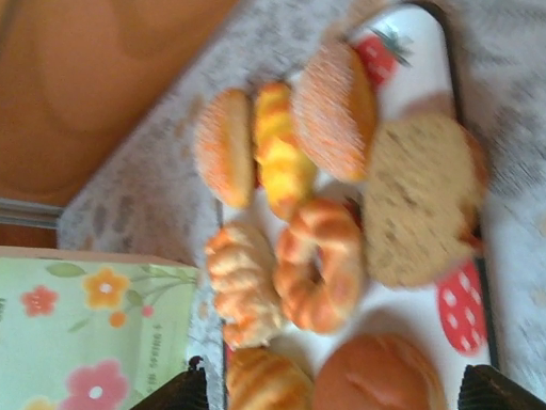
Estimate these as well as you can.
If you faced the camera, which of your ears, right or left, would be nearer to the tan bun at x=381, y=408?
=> left
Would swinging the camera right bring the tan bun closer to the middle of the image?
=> yes
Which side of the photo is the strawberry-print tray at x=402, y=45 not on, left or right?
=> left
